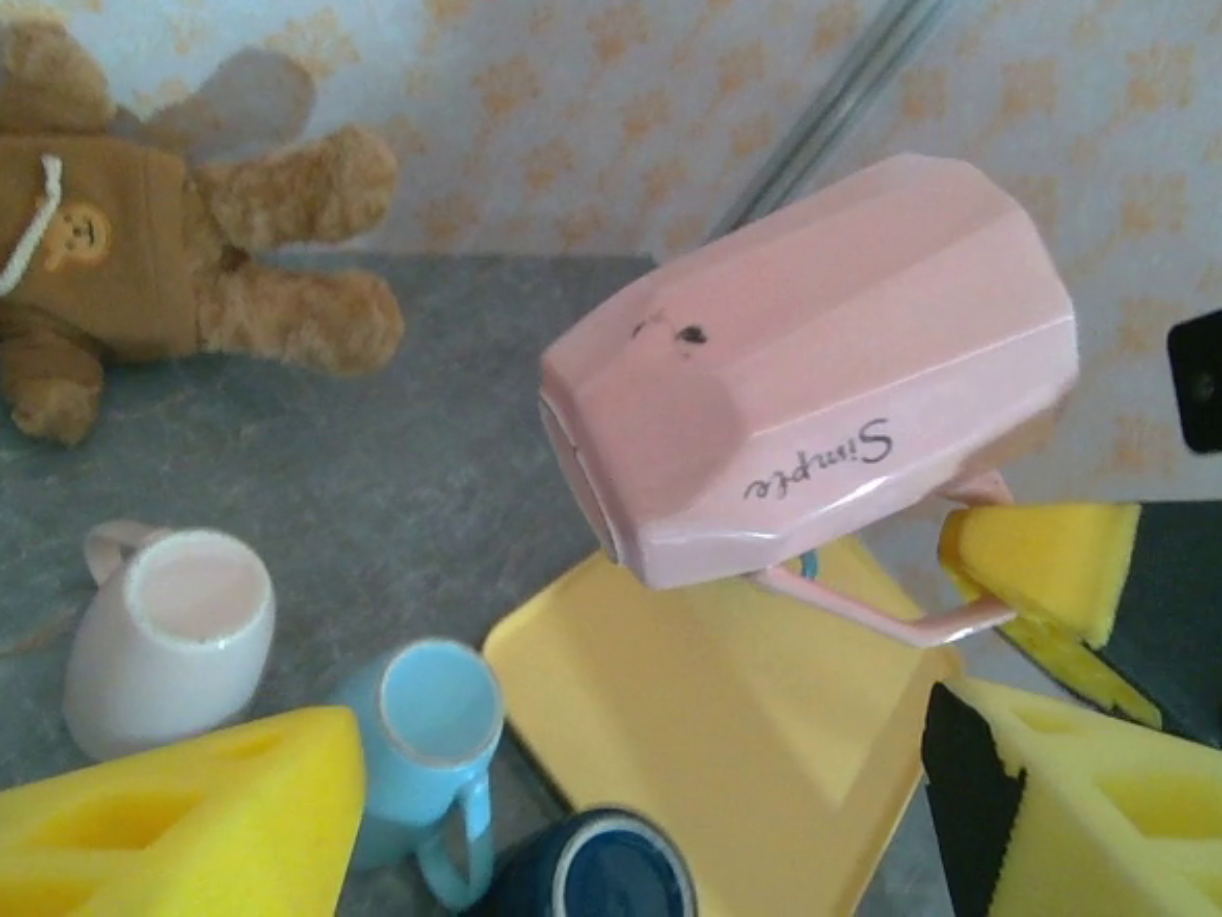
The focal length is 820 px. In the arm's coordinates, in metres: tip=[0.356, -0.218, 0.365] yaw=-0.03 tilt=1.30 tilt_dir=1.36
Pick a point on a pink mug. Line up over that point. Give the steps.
Pink mug: at (840, 364)
Going straight down, the gripper lands: below the picture
Gap right in the picture ~ 0.045 m
Gap up in the picture ~ 0.085 m
Picture right, in the arm's axes = (cos(yaw), sin(yaw)) = (cos(-0.03), sin(-0.03)) = (1.000, -0.030)
Picture up, in the arm's axes = (-sin(yaw), cos(yaw)) = (0.030, 1.000)
Move = gap right * picture right + gap up * picture up = 0.045 * (1.000, -0.030) + 0.085 * (0.030, 1.000) = (0.048, 0.084) m
Goal = tip + move = (0.356, -0.218) + (0.048, 0.084) = (0.404, -0.134) m
Length of the move = sqrt(0.048**2 + 0.084**2) = 0.097 m
Lined up before the move (within 0.02 m)? 0.097 >= 0.02, so no
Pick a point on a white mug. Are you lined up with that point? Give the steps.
White mug: at (171, 645)
Going straight down, the gripper lands: below the picture
Gap right in the picture ~ -0.055 m
Gap up in the picture ~ 0.115 m
Picture right, in the arm's axes = (cos(yaw), sin(yaw)) = (cos(-0.03), sin(-0.03)) = (1.000, -0.030)
Picture up, in the arm's axes = (-sin(yaw), cos(yaw)) = (0.030, 1.000)
Move = gap right * picture right + gap up * picture up = -0.055 * (1.000, -0.030) + 0.115 * (0.030, 1.000) = (-0.052, 0.117) m
Goal = tip + move = (0.356, -0.218) + (-0.052, 0.117) = (0.304, -0.101) m
Length of the move = sqrt((-0.052)**2 + 0.117**2) = 0.128 m
Lined up (within 0.02 m)? 0.128 >= 0.02, so no
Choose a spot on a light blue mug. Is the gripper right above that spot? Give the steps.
Light blue mug: at (424, 699)
Going straight down, the gripper lands: below the picture
Gap right in the picture ~ 0.044 m
Gap up in the picture ~ 0.121 m
Picture right, in the arm's axes = (cos(yaw), sin(yaw)) = (cos(-0.03), sin(-0.03)) = (1.000, -0.030)
Picture up, in the arm's axes = (-sin(yaw), cos(yaw)) = (0.030, 1.000)
Move = gap right * picture right + gap up * picture up = 0.044 * (1.000, -0.030) + 0.121 * (0.030, 1.000) = (0.048, 0.120) m
Goal = tip + move = (0.356, -0.218) + (0.048, 0.120) = (0.404, -0.098) m
Length of the move = sqrt(0.048**2 + 0.120**2) = 0.129 m
Lined up (within 0.02 m)? 0.129 >= 0.02, so no
